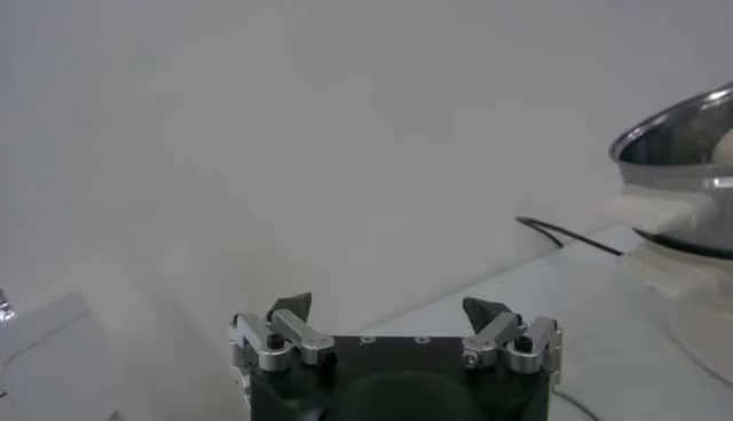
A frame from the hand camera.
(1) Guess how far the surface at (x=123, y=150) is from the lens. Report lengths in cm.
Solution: It's roughly 59.5 cm from the lens.
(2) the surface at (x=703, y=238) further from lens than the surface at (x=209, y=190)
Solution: no
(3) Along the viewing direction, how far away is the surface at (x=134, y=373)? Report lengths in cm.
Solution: About 68.2 cm from the camera.
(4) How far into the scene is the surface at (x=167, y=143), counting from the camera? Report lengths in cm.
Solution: Approximately 60.0 cm.
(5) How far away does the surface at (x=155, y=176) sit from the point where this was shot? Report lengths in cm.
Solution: 60.9 cm.
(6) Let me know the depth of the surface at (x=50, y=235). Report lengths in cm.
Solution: I'd say 61.1 cm.
